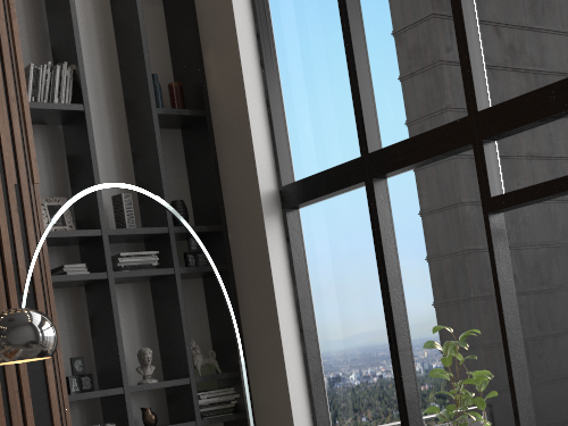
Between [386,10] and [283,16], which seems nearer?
[386,10]

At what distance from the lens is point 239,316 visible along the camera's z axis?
690 cm

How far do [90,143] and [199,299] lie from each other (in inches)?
55.3

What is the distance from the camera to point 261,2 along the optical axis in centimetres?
701

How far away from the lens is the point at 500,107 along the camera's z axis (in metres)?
5.36

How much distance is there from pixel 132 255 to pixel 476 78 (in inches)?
97.8

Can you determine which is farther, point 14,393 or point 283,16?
point 283,16

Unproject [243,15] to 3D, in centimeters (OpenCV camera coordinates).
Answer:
(-28, -132, 694)

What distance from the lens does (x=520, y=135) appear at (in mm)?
5391

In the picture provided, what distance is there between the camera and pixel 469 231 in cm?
566

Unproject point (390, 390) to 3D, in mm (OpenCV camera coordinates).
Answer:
(664, 1104, 6147)

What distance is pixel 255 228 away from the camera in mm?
6754

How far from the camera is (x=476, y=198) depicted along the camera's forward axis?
221 inches

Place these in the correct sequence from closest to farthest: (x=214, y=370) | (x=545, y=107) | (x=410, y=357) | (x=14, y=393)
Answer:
(x=545, y=107) → (x=14, y=393) → (x=410, y=357) → (x=214, y=370)

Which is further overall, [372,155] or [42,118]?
[42,118]

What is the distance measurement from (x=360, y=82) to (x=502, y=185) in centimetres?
119

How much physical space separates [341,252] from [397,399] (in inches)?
41.7

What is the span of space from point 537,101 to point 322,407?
2.54 metres

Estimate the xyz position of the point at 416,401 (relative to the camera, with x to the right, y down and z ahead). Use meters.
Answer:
(0.80, 1.14, 5.95)

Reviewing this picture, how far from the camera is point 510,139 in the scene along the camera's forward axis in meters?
5.44

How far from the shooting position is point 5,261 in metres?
5.74

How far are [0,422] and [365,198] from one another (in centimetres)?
260

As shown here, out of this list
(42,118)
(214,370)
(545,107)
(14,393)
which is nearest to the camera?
(545,107)
